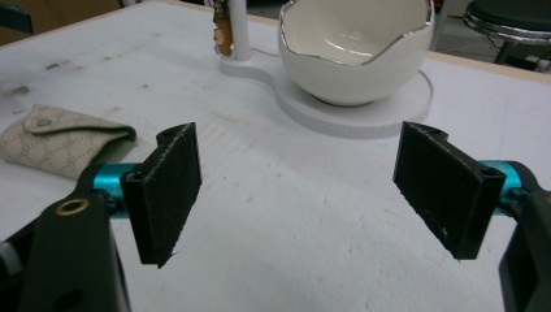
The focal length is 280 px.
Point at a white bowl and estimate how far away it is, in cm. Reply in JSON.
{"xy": [355, 42], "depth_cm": 30.1}
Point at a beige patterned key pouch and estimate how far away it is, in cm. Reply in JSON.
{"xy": [60, 139], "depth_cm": 23.0}
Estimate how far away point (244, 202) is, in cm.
21.1
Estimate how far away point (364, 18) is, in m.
0.28
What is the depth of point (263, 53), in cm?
36.7
